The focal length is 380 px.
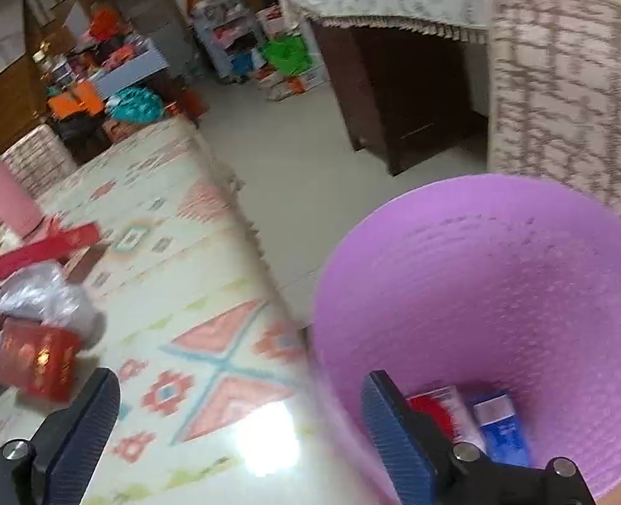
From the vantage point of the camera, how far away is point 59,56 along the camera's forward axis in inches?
91.56

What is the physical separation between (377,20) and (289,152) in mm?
1162

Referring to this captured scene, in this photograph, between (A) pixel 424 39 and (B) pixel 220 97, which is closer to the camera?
(A) pixel 424 39

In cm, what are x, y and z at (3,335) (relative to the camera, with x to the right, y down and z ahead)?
(-25.5, 6.9, 23.4)

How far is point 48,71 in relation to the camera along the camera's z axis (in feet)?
7.257

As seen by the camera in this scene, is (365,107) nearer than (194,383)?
No

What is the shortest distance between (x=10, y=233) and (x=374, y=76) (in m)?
1.318

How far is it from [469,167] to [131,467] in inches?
65.35

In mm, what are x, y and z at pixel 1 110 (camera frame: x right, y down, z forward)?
(-3159, -1608, 2771)

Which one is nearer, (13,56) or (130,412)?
(130,412)

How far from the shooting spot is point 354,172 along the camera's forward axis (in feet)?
5.784

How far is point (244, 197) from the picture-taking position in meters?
1.901

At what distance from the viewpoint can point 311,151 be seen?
2044mm

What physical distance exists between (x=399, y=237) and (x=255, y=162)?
2.023m

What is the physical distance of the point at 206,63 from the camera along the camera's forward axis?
4.094m

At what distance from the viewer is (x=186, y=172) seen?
1.444 ft

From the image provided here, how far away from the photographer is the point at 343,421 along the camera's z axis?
14.4 cm
